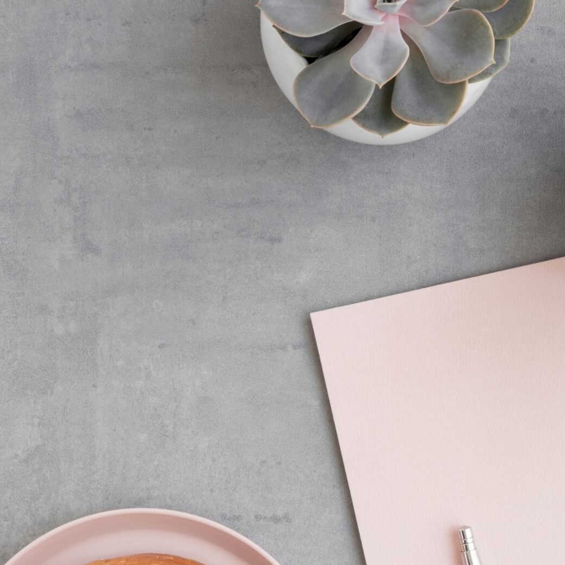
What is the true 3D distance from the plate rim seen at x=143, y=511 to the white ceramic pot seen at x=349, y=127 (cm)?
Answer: about 15.6 cm
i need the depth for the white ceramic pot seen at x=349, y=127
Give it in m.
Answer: about 0.346 m
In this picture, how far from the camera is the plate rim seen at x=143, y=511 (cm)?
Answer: about 36.5 cm
